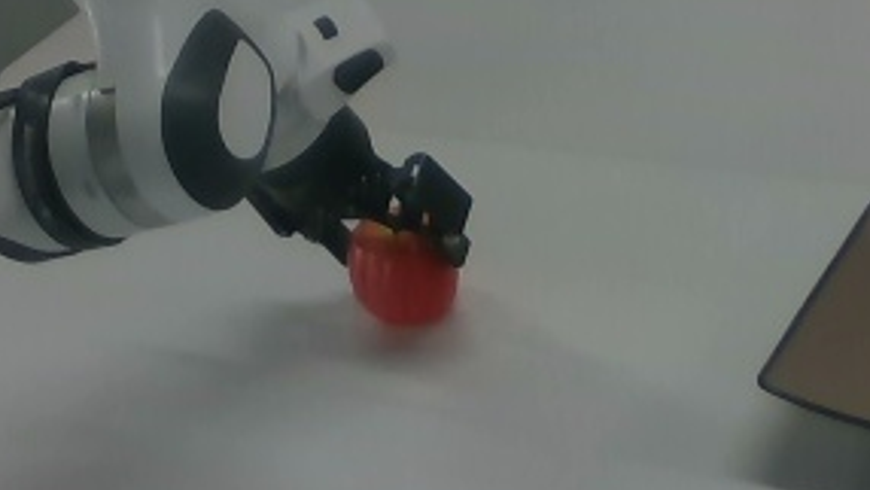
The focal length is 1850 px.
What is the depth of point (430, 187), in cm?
116.4
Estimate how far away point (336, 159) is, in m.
1.140
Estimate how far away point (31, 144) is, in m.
1.004
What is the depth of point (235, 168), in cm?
99.6
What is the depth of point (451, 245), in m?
1.218
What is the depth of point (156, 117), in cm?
97.1
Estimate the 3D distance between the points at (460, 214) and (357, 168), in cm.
7.8
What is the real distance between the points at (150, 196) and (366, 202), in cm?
22.7
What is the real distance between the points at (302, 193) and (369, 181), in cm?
4.6
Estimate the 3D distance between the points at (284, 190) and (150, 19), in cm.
18.9
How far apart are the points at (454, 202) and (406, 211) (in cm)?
3.2
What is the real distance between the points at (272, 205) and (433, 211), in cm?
12.6
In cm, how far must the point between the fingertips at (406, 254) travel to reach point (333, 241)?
5.1
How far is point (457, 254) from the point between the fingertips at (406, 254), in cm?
5.2
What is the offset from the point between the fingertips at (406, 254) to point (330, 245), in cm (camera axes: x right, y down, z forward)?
-5.2, -0.6, 0.0
